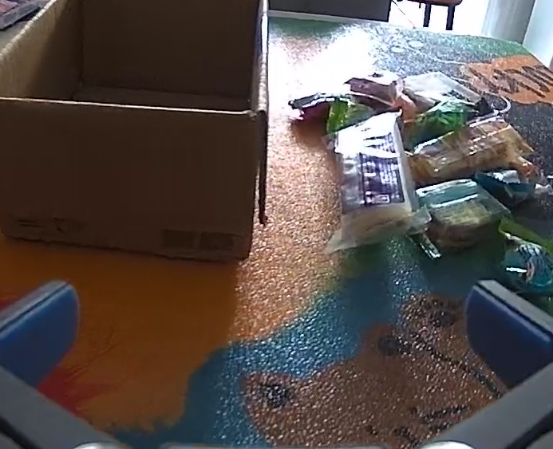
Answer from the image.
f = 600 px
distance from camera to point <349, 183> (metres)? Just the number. 0.363
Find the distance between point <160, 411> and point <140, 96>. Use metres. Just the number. 0.287
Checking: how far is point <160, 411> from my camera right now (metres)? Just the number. 0.261
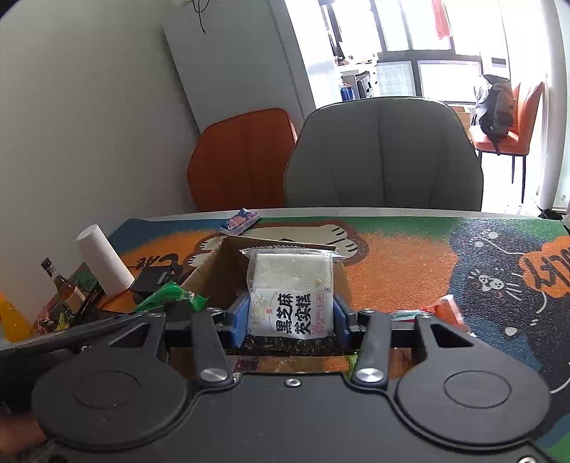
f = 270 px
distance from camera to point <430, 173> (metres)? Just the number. 0.525
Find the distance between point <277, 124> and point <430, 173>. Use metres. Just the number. 0.489
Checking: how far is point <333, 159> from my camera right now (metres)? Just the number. 0.608
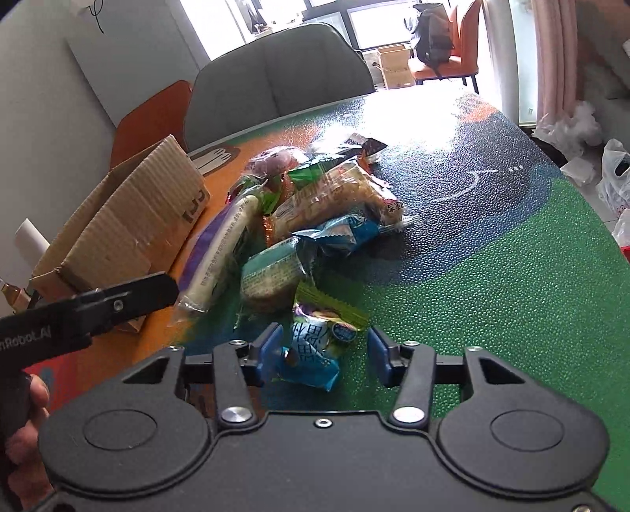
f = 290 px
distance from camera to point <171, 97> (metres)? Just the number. 0.750
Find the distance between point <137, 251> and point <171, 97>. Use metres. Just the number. 0.808
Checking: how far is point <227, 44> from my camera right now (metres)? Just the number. 0.847
